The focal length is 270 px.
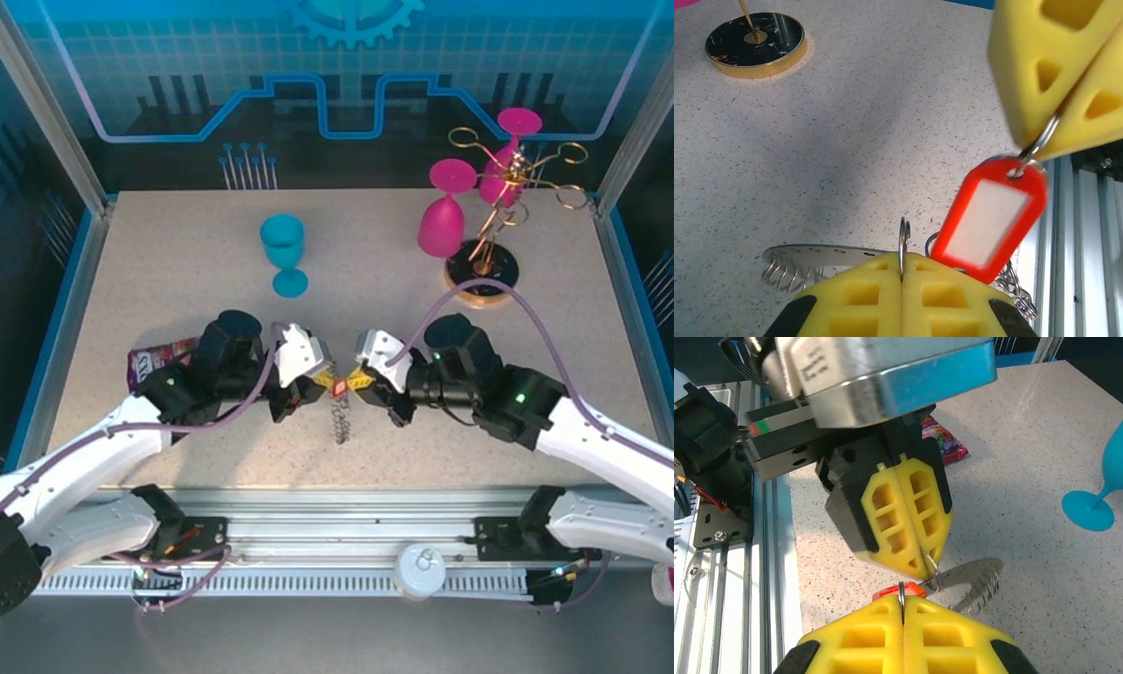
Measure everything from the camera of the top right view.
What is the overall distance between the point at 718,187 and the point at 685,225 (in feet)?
0.162

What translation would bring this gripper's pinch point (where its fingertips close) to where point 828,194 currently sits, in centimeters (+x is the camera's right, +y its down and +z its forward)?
(-8.2, -0.4, 22.2)

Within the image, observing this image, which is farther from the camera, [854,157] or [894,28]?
[894,28]

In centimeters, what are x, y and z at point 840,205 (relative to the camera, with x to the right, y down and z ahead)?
(-6.5, 4.2, 30.9)

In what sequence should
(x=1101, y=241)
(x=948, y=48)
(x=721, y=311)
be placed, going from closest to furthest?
(x=721, y=311)
(x=1101, y=241)
(x=948, y=48)

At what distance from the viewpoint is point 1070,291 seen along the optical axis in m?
0.266

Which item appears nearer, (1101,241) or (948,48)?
(1101,241)

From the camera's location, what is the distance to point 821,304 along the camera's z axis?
0.198ft

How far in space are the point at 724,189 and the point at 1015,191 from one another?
33.9 centimetres

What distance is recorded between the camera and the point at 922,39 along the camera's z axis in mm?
487

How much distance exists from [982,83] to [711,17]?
510 millimetres

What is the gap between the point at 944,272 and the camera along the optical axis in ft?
0.247

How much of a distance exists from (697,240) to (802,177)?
12.3cm

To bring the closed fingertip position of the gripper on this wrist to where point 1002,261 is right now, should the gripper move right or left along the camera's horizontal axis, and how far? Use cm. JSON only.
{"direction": "right", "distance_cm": 2.8}

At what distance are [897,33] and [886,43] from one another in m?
0.035

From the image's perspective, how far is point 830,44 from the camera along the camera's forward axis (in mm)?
473

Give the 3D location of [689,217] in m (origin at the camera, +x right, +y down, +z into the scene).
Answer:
(-0.229, 0.054, 0.295)

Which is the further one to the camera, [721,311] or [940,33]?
[940,33]

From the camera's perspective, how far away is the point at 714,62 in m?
0.413

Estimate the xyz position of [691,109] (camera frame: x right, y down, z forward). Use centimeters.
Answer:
(-29.2, -8.3, 38.0)

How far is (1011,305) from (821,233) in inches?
10.10

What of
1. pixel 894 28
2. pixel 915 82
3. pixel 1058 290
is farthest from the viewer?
pixel 894 28

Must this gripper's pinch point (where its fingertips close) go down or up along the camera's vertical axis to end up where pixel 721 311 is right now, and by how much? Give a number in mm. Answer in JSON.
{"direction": "down", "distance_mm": 97}

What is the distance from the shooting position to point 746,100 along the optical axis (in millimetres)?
393

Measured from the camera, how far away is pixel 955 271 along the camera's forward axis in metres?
0.076

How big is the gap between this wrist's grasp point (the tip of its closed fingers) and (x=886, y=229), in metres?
0.205

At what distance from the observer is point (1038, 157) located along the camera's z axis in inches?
2.42
